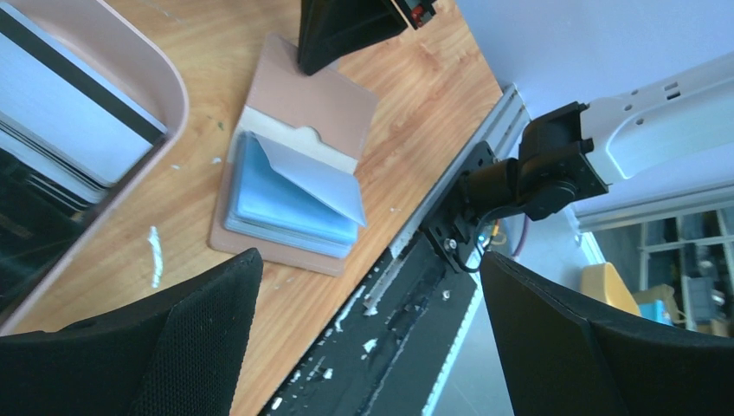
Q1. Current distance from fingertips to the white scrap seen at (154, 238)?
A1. Approximately 13.6 cm.

